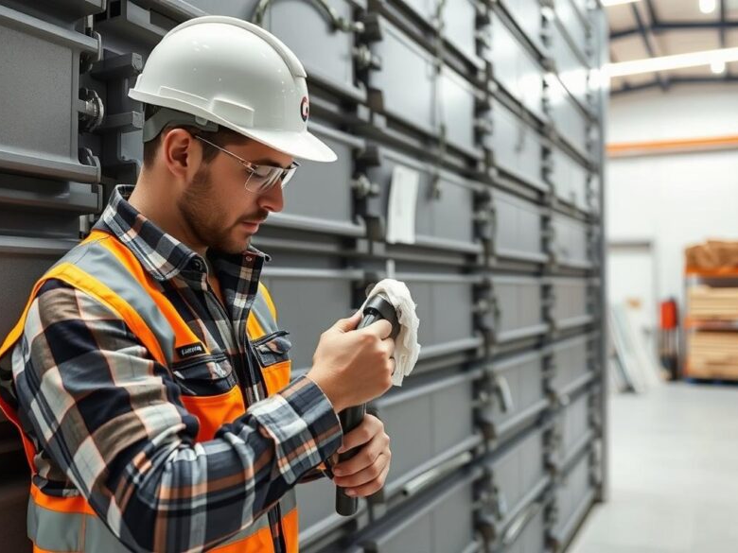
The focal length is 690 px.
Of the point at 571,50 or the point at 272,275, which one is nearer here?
the point at 272,275

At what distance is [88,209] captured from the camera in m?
1.02

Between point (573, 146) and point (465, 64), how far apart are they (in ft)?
5.59

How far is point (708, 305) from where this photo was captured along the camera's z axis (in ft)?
29.5

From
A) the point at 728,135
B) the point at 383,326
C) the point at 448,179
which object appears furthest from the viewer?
the point at 728,135

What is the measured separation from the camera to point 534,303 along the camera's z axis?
10.6ft

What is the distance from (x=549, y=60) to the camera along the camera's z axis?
3.37 metres

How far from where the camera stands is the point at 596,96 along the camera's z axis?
4.46 m

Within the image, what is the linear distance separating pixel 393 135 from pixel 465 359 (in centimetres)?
92

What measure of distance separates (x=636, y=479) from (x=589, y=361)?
3.37 ft

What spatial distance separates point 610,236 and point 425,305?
915 centimetres

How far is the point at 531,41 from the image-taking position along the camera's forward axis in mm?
3133

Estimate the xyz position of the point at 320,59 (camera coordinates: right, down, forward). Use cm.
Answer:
(-11, -49, 156)

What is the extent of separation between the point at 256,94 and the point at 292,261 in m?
0.65

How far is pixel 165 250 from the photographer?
90 centimetres

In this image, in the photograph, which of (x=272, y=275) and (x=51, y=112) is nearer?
(x=51, y=112)

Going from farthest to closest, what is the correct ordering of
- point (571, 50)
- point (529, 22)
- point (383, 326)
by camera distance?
point (571, 50), point (529, 22), point (383, 326)

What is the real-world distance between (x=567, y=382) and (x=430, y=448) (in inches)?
75.4

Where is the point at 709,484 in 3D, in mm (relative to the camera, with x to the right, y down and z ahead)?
(2310, 1414, 4629)

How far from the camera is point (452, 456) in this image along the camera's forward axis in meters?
2.26

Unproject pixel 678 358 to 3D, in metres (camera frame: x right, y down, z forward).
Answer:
(4.48, 1.19, 9.86)

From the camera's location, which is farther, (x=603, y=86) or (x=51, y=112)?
(x=603, y=86)

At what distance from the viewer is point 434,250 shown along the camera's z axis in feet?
7.34
